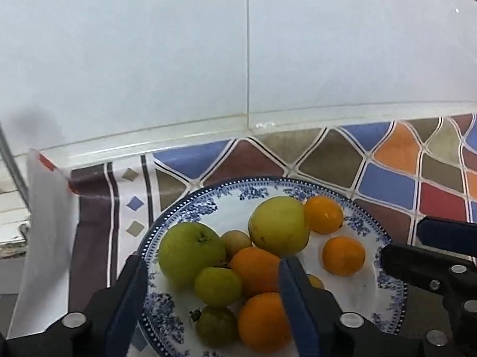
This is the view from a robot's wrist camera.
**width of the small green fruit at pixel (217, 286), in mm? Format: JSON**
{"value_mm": 30}

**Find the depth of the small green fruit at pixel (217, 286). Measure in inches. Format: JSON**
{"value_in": 7.1}

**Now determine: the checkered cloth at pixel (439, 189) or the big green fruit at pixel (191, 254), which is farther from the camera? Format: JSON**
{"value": "checkered cloth"}

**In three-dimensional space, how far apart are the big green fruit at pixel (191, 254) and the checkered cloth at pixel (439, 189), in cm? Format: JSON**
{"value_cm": 31.1}

